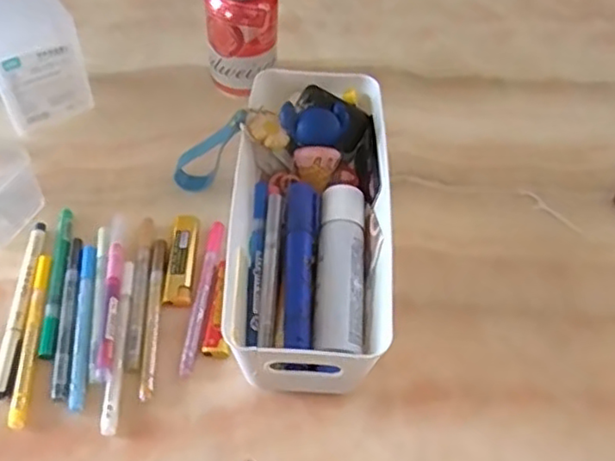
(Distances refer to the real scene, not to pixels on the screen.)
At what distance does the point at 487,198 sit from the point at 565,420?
0.207m

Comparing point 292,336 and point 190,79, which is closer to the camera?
point 292,336

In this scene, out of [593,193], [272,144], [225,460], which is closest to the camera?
[225,460]

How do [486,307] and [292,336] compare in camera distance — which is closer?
[292,336]

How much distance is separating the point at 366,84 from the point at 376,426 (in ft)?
0.895

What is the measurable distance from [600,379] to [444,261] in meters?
0.141

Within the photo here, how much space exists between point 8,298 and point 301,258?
220mm

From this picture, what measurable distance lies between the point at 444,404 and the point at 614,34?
0.526m

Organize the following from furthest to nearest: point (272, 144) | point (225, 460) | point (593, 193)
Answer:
point (593, 193)
point (272, 144)
point (225, 460)

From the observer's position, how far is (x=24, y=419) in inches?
16.50

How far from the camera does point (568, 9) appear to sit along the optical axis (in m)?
0.763

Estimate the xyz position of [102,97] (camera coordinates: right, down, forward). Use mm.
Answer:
(-194, -126, 606)

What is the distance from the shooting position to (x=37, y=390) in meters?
0.429

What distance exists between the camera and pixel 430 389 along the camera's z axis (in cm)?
44.7

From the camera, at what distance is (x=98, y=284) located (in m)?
0.474

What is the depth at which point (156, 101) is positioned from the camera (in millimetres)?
598

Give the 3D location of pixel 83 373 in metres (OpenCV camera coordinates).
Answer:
(-0.151, 0.097, 0.433)

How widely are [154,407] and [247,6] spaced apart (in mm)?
344

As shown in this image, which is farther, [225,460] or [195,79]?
[195,79]

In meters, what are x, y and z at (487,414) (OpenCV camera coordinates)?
(0.123, 0.126, 0.439)

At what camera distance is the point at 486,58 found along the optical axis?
2.289ft

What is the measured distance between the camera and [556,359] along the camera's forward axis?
1.515 ft

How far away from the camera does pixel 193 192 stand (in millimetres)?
548
